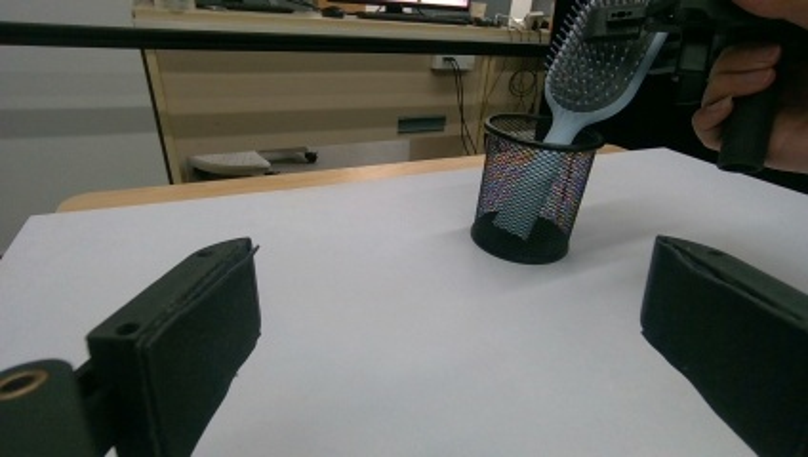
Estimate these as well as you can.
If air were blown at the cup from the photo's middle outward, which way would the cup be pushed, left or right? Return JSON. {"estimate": "right"}
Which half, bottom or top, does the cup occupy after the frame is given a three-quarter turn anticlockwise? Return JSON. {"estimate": "bottom"}
